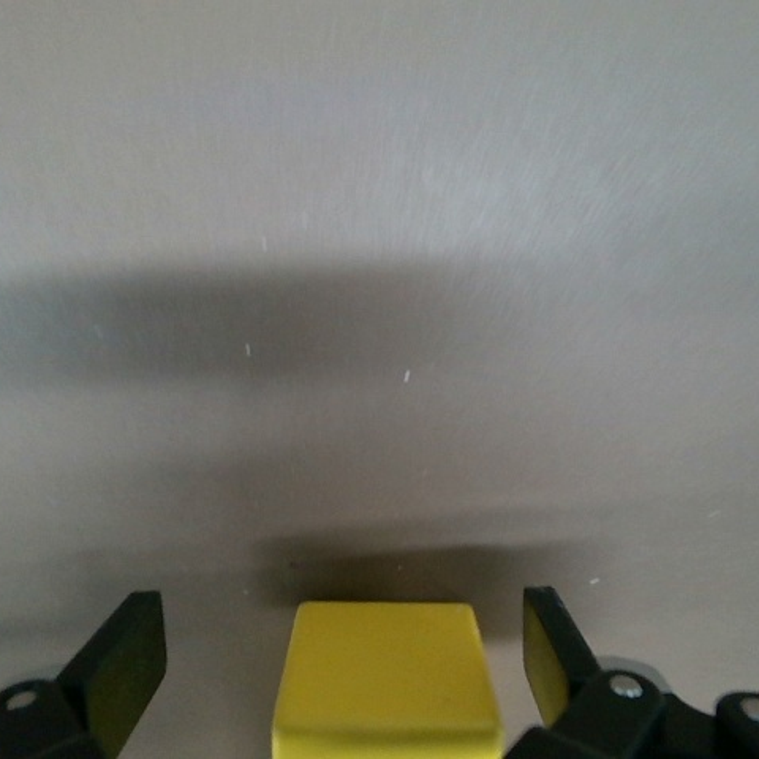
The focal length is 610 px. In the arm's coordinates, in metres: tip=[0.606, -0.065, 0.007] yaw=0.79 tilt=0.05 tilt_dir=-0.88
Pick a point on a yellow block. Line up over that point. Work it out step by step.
Yellow block: at (386, 680)
Where the gripper would land: (344, 604)
Gap right in the picture ~ 0.011 m
Gap up in the picture ~ -0.006 m
Picture right, in the arm's axes = (cos(yaw), sin(yaw)) = (cos(0.79), sin(0.79)) = (0.704, 0.710)
Picture up, in the arm's axes = (-sin(yaw), cos(yaw)) = (-0.710, 0.704)
Move = gap right * picture right + gap up * picture up = 0.011 * (0.704, 0.710) + (-0.006) * (-0.710, 0.704) = (0.012, 0.004) m
New position = tip + move = (0.606, -0.065) + (0.012, 0.004) = (0.618, -0.061) m
Length of the move = sqrt(0.012**2 + 0.004**2) = 0.013 m
Already lined up (within 0.02 m)? 0.013 < 0.02, so yes
